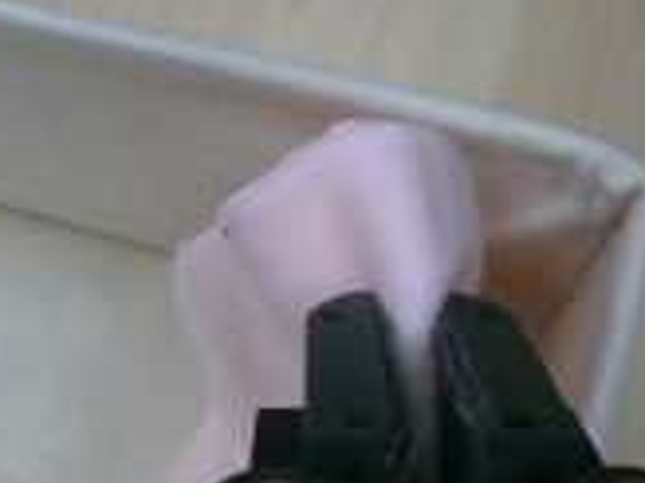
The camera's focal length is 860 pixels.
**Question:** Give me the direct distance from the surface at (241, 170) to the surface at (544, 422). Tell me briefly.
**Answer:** I'd say 4.0 inches.

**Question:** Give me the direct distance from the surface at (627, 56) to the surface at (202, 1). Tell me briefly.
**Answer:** I'd say 5.1 inches.

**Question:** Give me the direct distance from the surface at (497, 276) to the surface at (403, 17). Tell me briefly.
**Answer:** I'd say 5.3 inches.

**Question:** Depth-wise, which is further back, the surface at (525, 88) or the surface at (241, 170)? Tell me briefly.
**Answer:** The surface at (525, 88), by depth.

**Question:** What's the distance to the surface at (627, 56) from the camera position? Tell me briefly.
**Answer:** Depth: 9.9 inches.

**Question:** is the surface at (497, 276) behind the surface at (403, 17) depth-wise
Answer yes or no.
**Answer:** No.

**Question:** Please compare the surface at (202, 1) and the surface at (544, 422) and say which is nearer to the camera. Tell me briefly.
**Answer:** The surface at (544, 422), by the look of it.

